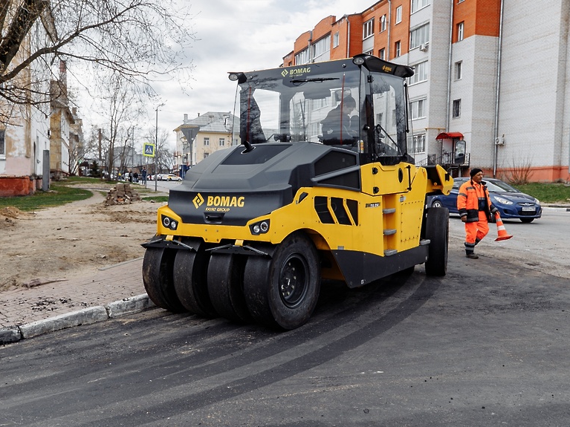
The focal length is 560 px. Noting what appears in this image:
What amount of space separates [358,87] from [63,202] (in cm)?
1885

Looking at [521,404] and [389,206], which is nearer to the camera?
[521,404]

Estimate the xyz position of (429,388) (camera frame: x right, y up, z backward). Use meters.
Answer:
(1.03, -1.25, -4.02)

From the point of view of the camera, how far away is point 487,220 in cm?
1060

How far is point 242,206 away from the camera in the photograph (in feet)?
17.3

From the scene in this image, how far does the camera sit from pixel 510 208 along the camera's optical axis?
54.7 ft

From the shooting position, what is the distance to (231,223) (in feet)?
17.3

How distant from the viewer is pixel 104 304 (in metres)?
6.17

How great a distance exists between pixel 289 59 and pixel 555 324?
202 feet

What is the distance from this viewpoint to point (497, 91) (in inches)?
1467

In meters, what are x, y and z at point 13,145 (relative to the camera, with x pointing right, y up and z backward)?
(-12.52, 3.11, -25.50)

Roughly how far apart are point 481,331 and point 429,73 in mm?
37678

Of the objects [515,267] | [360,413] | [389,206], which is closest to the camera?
[360,413]

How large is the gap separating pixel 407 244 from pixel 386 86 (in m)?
2.05

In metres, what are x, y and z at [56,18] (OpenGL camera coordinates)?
(-4.49, 3.84, -10.91)

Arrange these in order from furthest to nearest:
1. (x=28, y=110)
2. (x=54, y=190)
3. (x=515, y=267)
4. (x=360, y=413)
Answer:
(x=54, y=190), (x=28, y=110), (x=515, y=267), (x=360, y=413)

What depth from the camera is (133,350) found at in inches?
192

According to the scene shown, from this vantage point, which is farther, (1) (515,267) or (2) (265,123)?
(1) (515,267)

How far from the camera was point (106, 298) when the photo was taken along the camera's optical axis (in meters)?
6.46

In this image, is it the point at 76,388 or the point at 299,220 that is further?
the point at 299,220

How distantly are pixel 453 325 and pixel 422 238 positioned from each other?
2704 millimetres

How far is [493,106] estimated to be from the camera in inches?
1487

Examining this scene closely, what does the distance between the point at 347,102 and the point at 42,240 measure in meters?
6.99
